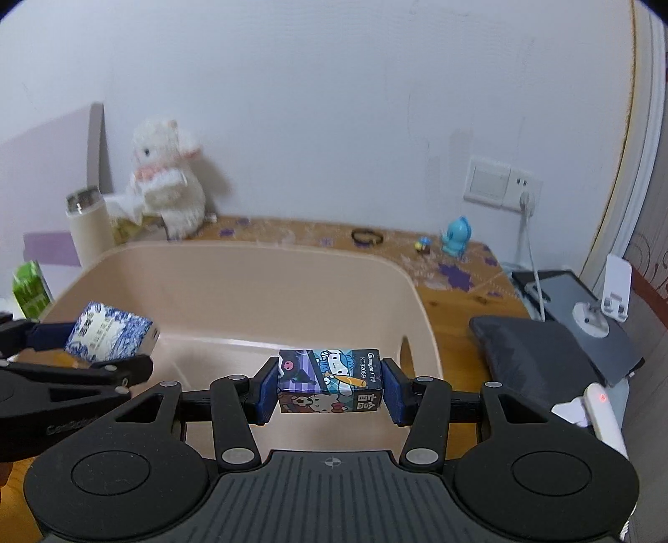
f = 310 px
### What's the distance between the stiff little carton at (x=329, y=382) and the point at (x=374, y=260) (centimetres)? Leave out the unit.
16.3

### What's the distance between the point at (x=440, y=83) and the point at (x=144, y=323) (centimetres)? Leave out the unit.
56.3

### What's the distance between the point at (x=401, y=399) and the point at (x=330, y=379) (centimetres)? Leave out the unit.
3.8

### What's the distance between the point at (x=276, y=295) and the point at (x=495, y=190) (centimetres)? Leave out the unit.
49.6

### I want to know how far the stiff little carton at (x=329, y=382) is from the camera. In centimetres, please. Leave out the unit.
12.6

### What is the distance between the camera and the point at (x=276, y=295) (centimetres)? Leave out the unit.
29.9

